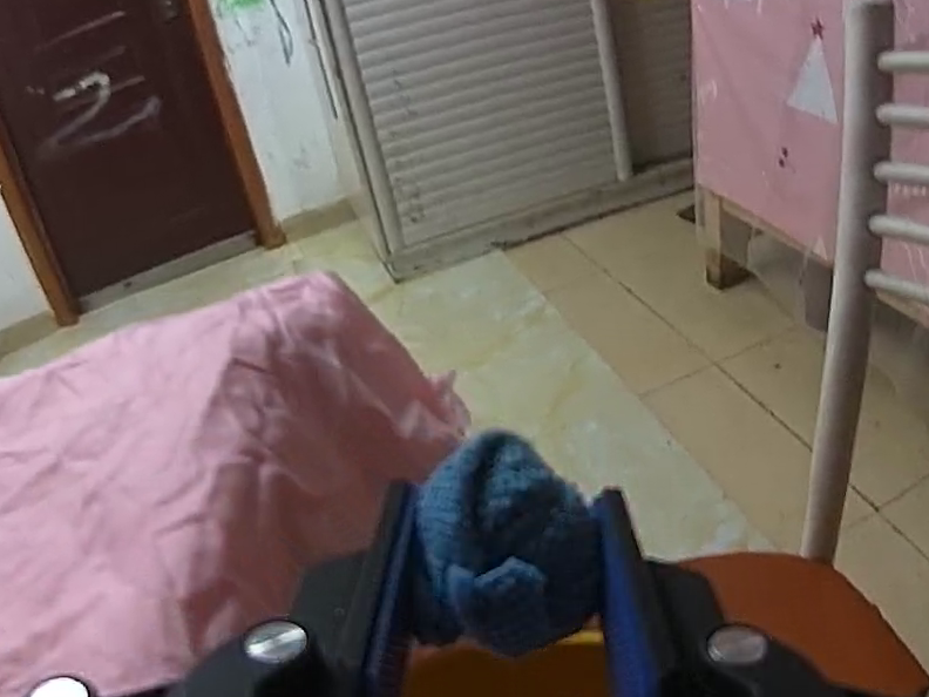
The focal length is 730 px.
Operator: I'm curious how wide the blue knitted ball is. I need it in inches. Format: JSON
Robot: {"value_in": 1.1}
